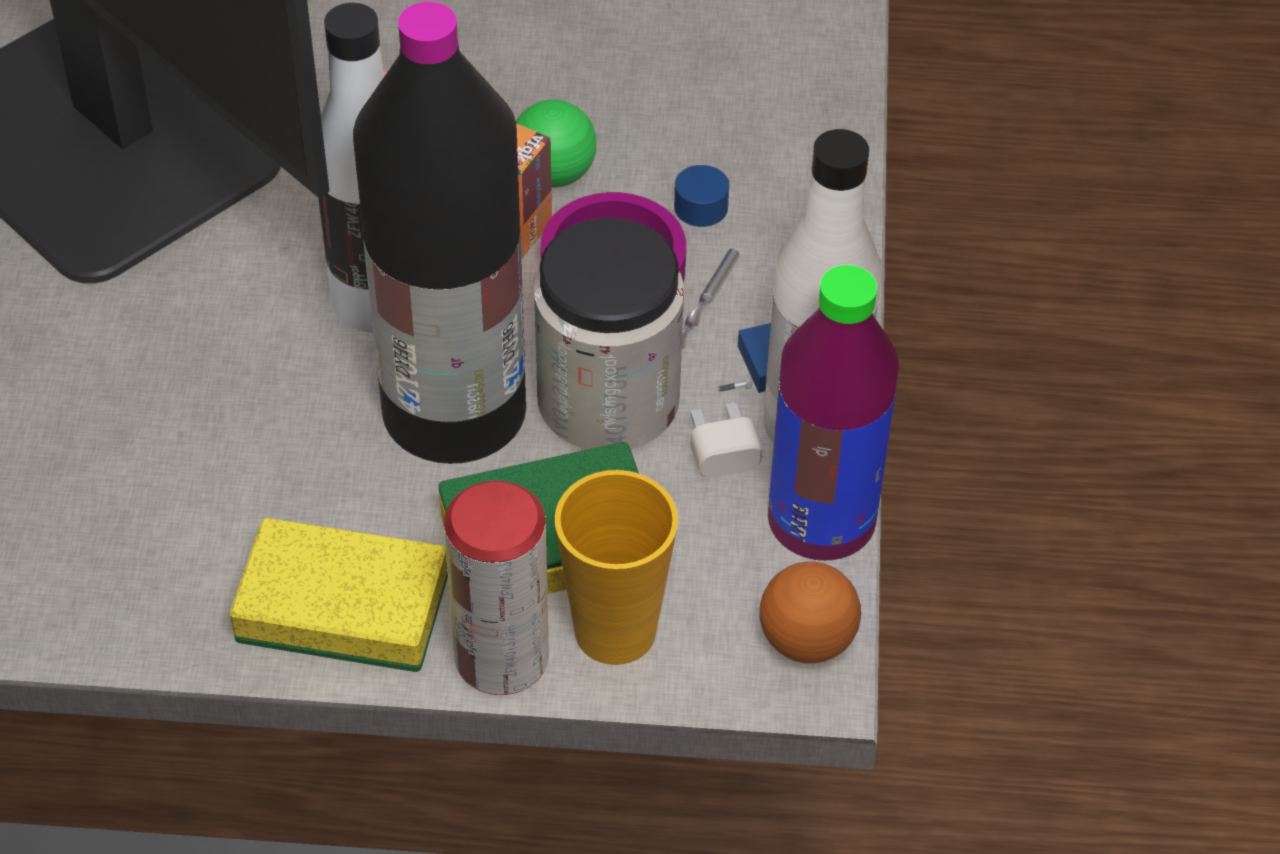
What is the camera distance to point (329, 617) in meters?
1.40

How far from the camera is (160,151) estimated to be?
165.0 cm

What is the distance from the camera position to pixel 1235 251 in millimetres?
2487

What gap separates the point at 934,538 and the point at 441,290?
3.184 feet

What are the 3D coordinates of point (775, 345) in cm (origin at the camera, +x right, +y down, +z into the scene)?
(7.8, -4.7, 145.4)

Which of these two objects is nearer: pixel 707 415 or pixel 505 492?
pixel 505 492

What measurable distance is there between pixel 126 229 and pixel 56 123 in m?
0.11

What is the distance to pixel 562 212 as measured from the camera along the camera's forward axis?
160.0 cm

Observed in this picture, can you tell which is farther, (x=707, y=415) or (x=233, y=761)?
(x=233, y=761)

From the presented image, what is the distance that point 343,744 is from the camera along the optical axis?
2116 mm

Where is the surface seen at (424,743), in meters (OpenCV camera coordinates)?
(-0.181, 0.267, 2.118)

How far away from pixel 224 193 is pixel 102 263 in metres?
0.09

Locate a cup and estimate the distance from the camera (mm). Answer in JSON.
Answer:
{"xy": [616, 535], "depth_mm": 1399}

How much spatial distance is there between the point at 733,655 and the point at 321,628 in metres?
0.23

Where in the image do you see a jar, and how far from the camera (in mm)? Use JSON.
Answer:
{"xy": [608, 333], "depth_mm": 1426}

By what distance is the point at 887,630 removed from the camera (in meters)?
2.20

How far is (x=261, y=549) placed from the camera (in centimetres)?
142.5

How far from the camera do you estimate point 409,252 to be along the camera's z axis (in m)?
1.36

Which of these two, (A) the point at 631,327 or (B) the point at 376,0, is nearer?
(A) the point at 631,327
